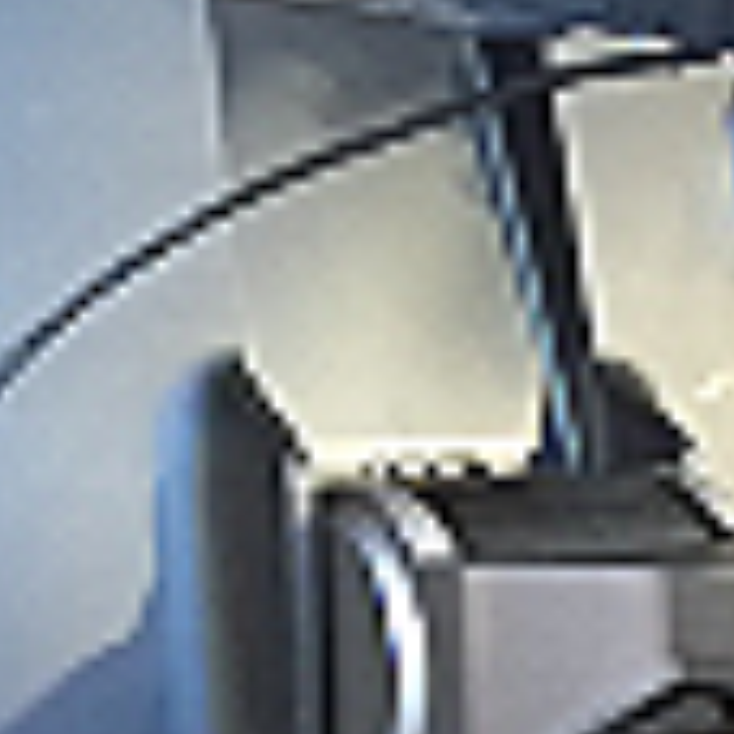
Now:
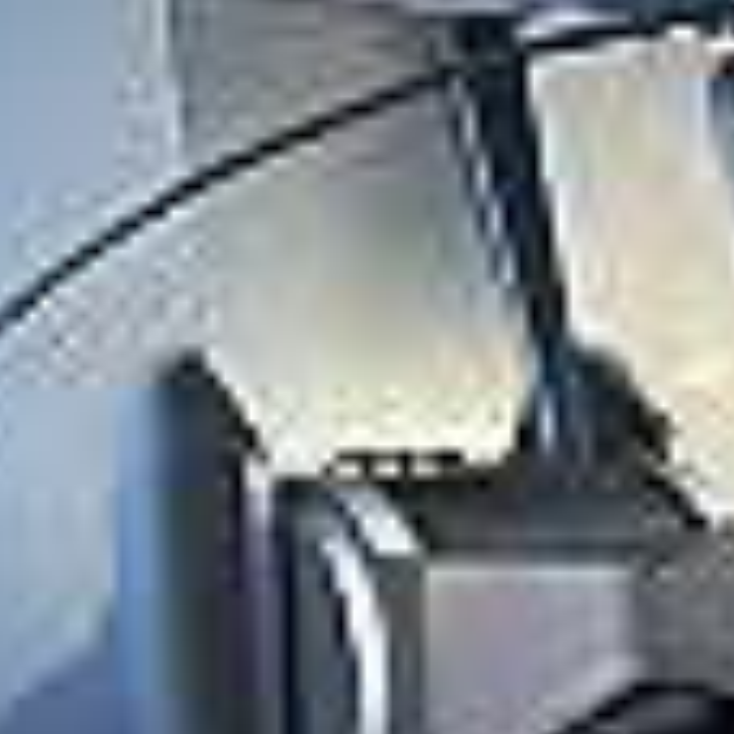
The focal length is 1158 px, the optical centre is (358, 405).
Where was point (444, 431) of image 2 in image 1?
[470, 441]
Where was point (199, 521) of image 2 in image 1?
[239, 521]
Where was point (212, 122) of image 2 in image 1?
[250, 130]
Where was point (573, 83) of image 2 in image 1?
[597, 108]
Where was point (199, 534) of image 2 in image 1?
[239, 533]
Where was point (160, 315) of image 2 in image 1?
[203, 321]
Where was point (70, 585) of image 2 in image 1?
[112, 577]
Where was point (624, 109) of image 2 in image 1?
[647, 133]
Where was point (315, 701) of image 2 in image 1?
[353, 699]
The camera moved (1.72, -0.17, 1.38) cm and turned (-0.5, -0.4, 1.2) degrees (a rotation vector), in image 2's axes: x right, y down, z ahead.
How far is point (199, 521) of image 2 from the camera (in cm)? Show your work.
Same point in image 1: (239, 521)
Lens distortion: small
Corrected for the turn = (239, 521) rotated by (0.5, 0.4, -1.2) degrees = (250, 513)
Disparity in x = 250 - 199 = 51 px
Pixels from centre = 250 - 358 = -108 px
Depth = (focal length * move right - pixels from centre * move ahead) / disparity = (1158 * 1.72 - (-108) * 1.38) / 51 = (1991.76 - (-149.04)) / 51 = 2140.8 / 51 = 42.0 cm
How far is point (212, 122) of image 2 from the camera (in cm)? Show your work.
Same point in image 1: (250, 130)
Lens distortion: small
Corrected for the turn = (250, 130) rotated by (0.5, 0.4, -1.2) degrees = (252, 122)
Disparity in x = 252 - 212 = 40 px
Pixels from centre = 252 - 358 = -106 px
Depth = (focal length * move right - pixels from centre * move ahead) / disparity = (1158 * 1.72 - (-106) * 1.38) / 40 = (1991.76 - (-146.28)) / 40 = 2138.04 / 40 = 53.5 cm
